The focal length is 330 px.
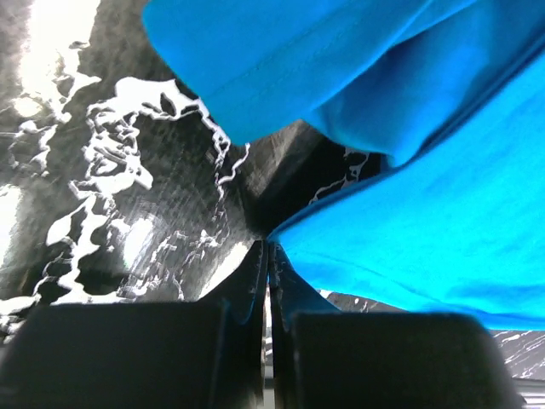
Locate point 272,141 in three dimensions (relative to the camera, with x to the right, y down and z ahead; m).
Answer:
(-0.001, -0.026, 0.130)

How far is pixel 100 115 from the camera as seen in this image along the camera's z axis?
108 millimetres

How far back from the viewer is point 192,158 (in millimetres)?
126

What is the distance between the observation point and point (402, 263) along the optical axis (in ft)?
0.630

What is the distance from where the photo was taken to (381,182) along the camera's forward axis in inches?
5.45

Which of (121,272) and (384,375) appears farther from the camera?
(121,272)

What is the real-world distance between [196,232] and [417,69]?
0.108 metres

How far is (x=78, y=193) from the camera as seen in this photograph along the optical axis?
4.86 inches

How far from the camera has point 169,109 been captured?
0.112m

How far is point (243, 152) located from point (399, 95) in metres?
0.060

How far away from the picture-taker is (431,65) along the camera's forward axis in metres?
0.108

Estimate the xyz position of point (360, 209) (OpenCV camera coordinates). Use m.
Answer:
(0.039, 0.001, 0.150)

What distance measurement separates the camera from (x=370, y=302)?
0.226 meters

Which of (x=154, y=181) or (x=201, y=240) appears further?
(x=201, y=240)

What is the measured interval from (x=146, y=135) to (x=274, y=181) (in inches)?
2.13

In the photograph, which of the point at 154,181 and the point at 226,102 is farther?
the point at 154,181

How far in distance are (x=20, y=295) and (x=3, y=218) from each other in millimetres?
46

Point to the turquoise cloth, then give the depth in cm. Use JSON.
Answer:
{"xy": [409, 230], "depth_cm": 17.1}
